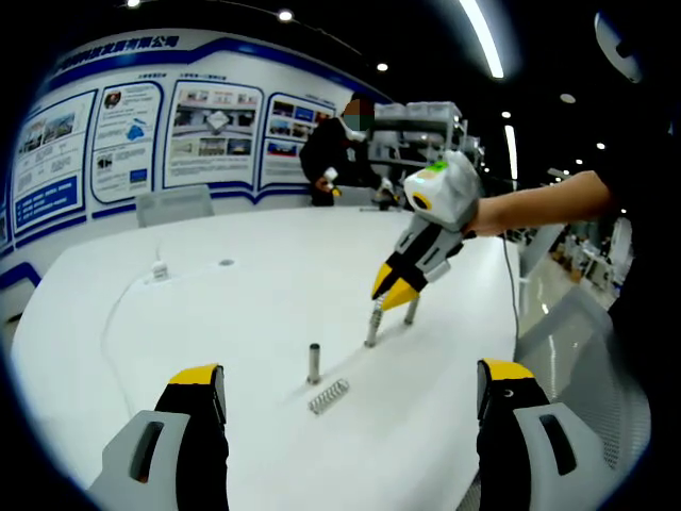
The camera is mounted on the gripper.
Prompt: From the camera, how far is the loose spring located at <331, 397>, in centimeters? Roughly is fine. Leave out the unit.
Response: 21

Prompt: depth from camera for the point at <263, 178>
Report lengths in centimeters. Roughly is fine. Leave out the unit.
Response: 214

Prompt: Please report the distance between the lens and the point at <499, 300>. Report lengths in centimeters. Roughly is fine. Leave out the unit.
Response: 47

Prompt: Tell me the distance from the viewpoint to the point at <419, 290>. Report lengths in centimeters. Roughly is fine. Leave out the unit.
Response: 26

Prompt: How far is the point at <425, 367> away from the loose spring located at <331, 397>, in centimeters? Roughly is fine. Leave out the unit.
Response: 14

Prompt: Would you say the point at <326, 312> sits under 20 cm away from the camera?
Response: no

